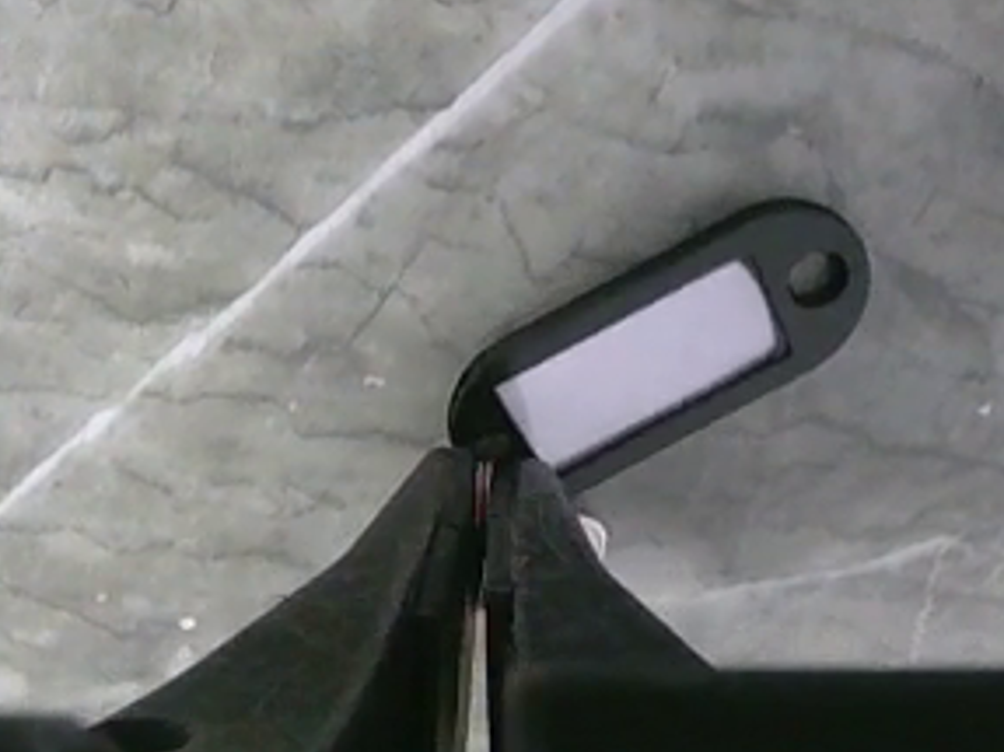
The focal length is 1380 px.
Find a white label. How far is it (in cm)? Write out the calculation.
Position in the image: (662, 348)
Edge pixels: (521, 432), (764, 302)
Span in pixels = √((764 − 521)² + (432 − 302)²) = 276 px
Real span ≈ 3.0 cm
Distance = focal length × real span ÷ span in pixels = 1380 × 3.0 ÷ 276 = 15.0 cm
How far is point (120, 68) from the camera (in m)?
0.130
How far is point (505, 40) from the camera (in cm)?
13.4
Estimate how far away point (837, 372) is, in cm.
15.7
